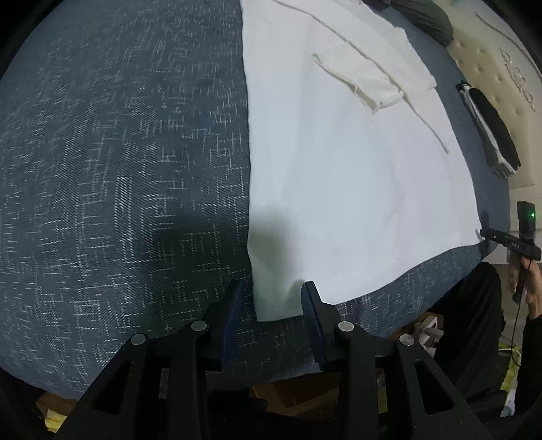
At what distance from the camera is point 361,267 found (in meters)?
0.159

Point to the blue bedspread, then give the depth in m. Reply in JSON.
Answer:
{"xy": [118, 169], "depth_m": 0.105}

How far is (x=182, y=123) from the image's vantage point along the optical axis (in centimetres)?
12.1

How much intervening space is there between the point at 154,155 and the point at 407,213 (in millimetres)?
237

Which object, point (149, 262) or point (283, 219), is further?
point (283, 219)

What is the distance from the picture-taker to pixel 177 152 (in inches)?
4.71

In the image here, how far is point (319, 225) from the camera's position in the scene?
0.149 m

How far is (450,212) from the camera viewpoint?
23.8 cm

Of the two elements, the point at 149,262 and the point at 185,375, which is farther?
the point at 149,262

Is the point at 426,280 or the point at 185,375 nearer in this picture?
the point at 185,375

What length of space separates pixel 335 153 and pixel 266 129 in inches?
2.43

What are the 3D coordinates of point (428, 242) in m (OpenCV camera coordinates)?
(0.194, 0.015, 0.203)

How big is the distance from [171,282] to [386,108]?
0.292 metres

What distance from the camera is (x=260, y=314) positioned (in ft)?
0.422

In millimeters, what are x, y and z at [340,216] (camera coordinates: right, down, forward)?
(54, -11, 157)

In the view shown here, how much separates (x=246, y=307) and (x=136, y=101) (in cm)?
16.8

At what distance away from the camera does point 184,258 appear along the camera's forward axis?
11.7 centimetres

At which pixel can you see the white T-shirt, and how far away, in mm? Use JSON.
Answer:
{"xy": [338, 169], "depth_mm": 161}

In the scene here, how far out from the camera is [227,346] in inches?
2.87
